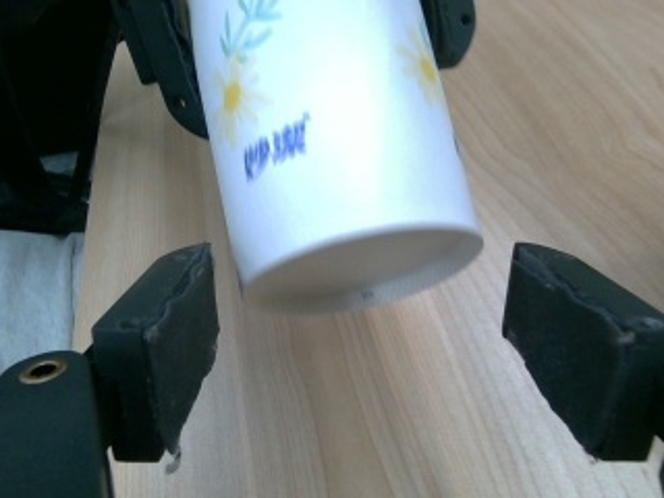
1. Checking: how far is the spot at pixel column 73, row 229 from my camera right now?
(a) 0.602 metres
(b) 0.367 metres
b
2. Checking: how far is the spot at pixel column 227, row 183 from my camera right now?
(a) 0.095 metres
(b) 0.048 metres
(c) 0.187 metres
a
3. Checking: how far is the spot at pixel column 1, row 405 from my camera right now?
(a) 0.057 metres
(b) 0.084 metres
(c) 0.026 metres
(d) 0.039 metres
a
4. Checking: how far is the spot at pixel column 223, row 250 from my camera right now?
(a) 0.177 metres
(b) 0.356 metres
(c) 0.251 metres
c
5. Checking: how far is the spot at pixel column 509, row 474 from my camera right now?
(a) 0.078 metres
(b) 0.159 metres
b
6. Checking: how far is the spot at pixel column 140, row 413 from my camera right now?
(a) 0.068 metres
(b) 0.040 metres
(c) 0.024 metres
a
